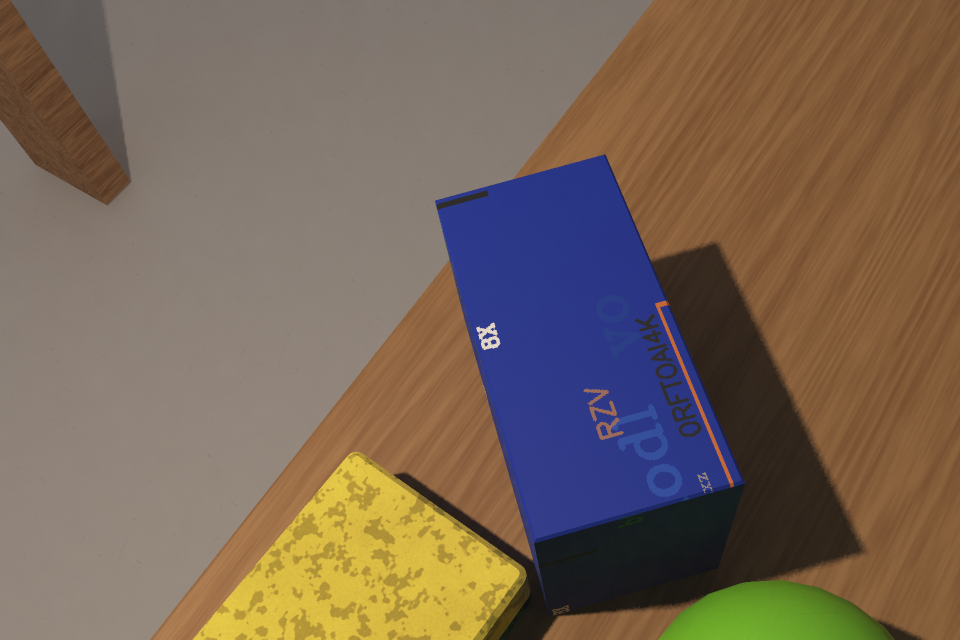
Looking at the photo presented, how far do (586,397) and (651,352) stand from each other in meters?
0.02

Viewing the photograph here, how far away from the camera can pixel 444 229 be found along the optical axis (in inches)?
12.29

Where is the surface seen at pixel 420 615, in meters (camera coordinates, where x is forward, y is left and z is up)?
(0.300, 0.018, -0.091)

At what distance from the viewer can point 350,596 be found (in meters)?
0.30

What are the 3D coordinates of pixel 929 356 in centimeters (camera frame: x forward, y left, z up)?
(35.5, -16.4, -1.3)

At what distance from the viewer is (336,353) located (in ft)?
4.66

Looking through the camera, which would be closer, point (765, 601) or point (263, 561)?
point (765, 601)

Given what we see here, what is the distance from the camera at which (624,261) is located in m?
0.30

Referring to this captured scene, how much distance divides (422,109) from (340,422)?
1.34m

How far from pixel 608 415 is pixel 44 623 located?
3.980ft

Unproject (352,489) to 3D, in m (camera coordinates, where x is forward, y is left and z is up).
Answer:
(0.324, 0.042, -0.056)

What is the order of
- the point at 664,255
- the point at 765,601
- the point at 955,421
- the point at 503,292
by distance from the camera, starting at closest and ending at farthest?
the point at 765,601 → the point at 503,292 → the point at 955,421 → the point at 664,255

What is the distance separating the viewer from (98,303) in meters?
1.52

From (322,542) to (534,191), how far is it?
0.13m

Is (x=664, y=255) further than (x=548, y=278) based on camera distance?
Yes

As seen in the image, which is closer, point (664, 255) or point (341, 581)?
point (341, 581)

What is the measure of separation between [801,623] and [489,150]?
1.38m

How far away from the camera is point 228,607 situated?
308mm

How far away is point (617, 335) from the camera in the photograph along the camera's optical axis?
285mm

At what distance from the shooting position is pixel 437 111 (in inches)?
64.59

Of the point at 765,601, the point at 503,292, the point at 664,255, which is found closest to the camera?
the point at 765,601

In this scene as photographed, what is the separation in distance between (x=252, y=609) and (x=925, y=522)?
22.2 cm

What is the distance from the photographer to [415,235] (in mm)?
1513
